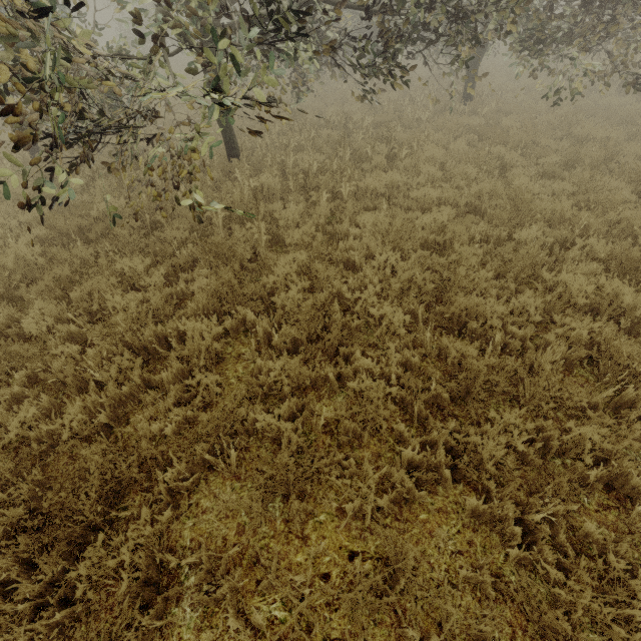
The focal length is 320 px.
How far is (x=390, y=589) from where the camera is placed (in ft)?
8.19

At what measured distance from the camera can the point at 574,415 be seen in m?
3.44

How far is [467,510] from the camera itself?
2.71m

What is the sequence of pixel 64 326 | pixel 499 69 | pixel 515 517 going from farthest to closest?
1. pixel 499 69
2. pixel 64 326
3. pixel 515 517

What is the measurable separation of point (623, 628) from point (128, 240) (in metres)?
7.38

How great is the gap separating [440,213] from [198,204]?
407 cm

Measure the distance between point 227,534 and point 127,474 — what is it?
103cm

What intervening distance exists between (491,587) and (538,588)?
36cm

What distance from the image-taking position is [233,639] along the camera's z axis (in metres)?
2.32

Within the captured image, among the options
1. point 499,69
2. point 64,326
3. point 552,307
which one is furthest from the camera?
point 499,69

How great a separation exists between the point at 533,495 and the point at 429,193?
5478mm

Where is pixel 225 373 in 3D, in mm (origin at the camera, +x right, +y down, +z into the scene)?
(-1194, 663, 4043)

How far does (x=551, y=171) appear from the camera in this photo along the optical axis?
7.91 metres

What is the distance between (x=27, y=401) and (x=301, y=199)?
564cm

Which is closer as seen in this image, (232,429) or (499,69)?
(232,429)

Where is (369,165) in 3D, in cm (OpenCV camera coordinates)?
(128, -408, 845)

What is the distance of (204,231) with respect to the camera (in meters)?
6.39

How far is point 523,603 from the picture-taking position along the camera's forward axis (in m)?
2.20

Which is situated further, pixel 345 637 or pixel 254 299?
pixel 254 299

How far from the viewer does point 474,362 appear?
3.36 m

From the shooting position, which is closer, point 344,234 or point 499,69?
point 344,234

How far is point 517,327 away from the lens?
4.11 meters

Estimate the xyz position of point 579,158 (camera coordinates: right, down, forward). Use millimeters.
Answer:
(6415, -4008, 7941)
